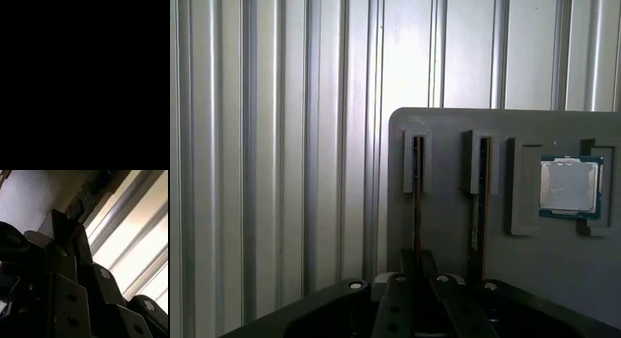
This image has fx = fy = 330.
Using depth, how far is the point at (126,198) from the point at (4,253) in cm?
Roughly 8.8 cm.
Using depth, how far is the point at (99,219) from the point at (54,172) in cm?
Roughly 3.6 cm.
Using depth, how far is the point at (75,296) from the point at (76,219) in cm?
Roughly 6.2 cm.
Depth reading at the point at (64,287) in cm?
It's roughly 9.3 cm from the lens.
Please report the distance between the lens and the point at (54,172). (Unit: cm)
It's roughly 15.2 cm from the lens.
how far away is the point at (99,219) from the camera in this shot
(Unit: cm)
That's 17.3 cm.
